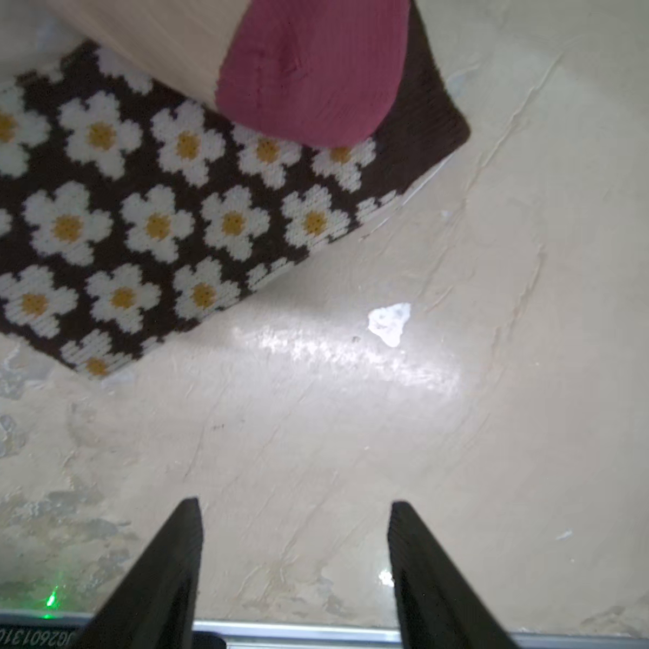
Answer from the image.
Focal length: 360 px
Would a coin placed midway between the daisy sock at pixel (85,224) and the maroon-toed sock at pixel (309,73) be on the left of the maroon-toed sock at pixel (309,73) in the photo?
yes

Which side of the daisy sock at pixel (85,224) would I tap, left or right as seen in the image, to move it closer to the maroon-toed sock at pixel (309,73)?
left

